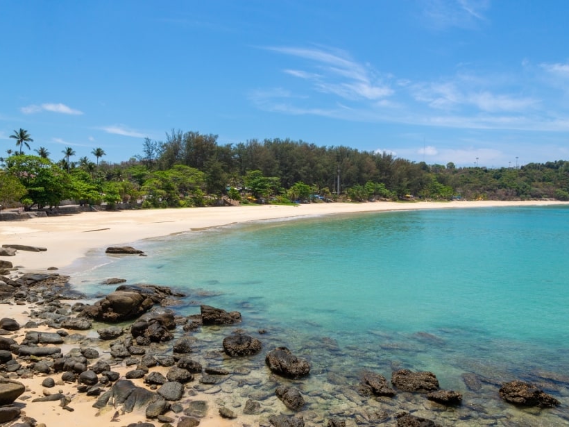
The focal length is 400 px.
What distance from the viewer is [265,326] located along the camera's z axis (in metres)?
10.7

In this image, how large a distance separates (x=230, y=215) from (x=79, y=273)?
102 ft

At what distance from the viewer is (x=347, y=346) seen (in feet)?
30.9

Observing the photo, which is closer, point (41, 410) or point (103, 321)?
point (41, 410)

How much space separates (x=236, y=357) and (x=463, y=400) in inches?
176

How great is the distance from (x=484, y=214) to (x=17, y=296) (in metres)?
71.6

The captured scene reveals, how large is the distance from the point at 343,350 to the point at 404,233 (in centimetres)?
2845

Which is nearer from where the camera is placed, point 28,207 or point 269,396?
point 269,396

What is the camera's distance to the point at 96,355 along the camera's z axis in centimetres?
827

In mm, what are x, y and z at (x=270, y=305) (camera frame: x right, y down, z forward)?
(-423, 2937, 12724)

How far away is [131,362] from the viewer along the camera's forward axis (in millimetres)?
8024

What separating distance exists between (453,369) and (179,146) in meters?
74.7

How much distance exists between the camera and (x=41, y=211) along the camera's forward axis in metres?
37.0

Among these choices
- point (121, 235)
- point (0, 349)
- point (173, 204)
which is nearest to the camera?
point (0, 349)

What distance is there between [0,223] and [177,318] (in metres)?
26.1

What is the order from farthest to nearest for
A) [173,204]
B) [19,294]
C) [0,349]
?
[173,204], [19,294], [0,349]

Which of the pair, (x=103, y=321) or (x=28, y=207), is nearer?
(x=103, y=321)

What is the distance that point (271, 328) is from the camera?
10.5 meters

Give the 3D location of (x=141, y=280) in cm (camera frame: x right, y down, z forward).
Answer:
(-547, 259, 1554)

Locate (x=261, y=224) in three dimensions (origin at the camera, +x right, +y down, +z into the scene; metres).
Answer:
(-2.28, 1.14, 40.97)

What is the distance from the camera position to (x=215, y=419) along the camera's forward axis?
20.1 feet

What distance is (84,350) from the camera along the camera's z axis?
8385 mm

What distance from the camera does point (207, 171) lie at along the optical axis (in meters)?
68.0
